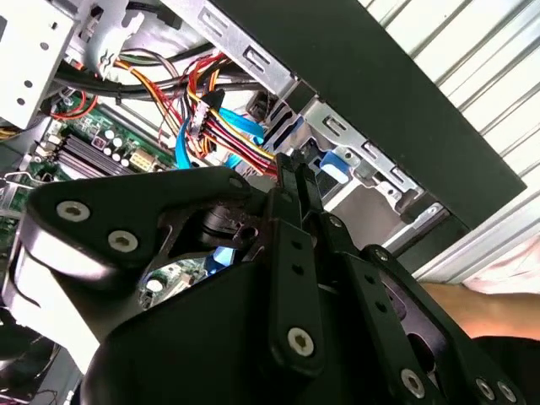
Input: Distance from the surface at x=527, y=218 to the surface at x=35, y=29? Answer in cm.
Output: 50.7 centimeters
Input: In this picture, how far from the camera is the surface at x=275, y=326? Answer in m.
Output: 0.064 meters
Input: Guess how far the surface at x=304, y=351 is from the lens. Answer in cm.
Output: 6.3 centimeters
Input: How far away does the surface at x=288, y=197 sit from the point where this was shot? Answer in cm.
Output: 12.1 centimeters
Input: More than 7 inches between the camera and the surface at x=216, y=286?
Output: no
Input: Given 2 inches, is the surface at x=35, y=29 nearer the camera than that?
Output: no
